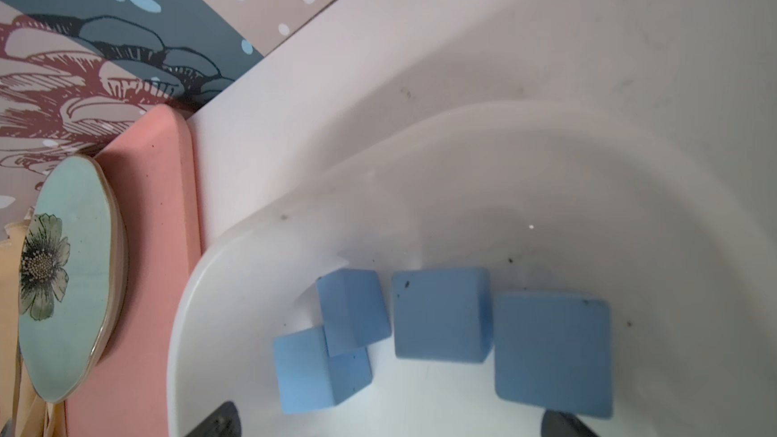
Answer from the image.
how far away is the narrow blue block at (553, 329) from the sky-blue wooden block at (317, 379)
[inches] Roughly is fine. approx 3 inches
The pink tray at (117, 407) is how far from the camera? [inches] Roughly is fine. 10 inches from the camera.
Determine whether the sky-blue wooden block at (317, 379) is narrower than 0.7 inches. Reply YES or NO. NO
